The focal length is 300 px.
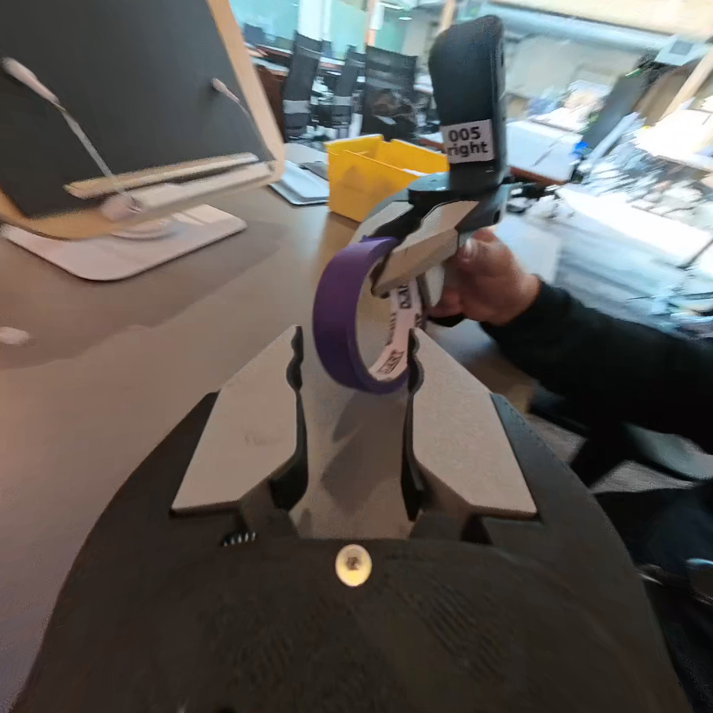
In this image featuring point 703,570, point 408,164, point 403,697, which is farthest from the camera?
point 408,164

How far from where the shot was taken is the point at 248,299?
333 mm

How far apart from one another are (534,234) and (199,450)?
803 millimetres

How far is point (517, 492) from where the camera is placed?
0.212ft

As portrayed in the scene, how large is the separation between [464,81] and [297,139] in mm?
3023

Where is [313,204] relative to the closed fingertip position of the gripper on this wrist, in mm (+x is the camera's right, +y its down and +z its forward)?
(-80, -272, 413)

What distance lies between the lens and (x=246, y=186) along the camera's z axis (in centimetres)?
35.7

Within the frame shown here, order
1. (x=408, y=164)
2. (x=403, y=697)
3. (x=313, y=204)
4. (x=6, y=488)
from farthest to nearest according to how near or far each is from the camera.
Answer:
1. (x=408, y=164)
2. (x=313, y=204)
3. (x=6, y=488)
4. (x=403, y=697)

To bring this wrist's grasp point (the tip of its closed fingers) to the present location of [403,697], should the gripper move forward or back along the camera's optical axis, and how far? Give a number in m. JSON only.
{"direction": "back", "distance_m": 0.115}

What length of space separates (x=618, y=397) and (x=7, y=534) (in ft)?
1.588

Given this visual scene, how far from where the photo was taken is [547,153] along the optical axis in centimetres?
201.0

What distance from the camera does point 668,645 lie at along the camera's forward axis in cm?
19.1

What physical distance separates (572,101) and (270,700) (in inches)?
292.57

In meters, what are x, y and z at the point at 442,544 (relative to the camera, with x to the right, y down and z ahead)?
(0.015, 0.033, 0.052)

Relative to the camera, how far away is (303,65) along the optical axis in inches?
88.01

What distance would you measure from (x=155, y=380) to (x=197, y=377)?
3.0cm

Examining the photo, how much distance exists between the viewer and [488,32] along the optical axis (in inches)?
6.81

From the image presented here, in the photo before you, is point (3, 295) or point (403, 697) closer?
point (403, 697)

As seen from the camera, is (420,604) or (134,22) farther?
(134,22)

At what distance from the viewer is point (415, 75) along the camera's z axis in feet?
6.706

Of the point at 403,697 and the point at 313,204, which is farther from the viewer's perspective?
the point at 313,204

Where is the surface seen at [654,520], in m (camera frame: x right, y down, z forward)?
(0.252, 0.138, 0.252)

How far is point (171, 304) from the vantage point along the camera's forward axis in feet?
1.000

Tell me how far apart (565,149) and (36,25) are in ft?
10.398

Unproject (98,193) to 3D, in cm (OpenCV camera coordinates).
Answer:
(-20.3, -12.8, 23.5)

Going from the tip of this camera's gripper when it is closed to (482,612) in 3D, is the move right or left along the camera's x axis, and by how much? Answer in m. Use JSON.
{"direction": "right", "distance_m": 0.019}

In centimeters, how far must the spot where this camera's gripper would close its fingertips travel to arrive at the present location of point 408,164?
60.8
